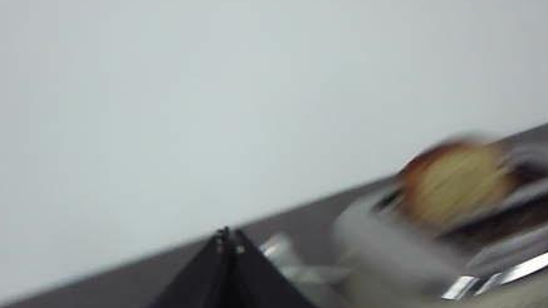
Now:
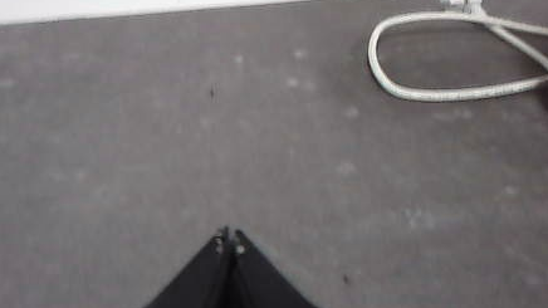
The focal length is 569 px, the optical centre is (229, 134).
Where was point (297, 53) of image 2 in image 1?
out of view
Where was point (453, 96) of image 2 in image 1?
out of view
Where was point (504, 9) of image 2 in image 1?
[310, 249]
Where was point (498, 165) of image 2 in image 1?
out of view
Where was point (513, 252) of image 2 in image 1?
out of view
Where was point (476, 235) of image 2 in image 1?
out of view
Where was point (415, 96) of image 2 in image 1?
out of view
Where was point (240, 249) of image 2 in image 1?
on the gripper
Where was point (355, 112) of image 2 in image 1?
out of view
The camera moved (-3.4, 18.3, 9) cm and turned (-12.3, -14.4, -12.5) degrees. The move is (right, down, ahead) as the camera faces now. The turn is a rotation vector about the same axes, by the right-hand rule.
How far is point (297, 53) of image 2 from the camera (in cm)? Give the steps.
In image 1: out of view, so can't triangulate
Depth ≈ 59.7 cm
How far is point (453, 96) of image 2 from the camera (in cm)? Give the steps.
In image 1: out of view, so can't triangulate
Depth ≈ 47.8 cm
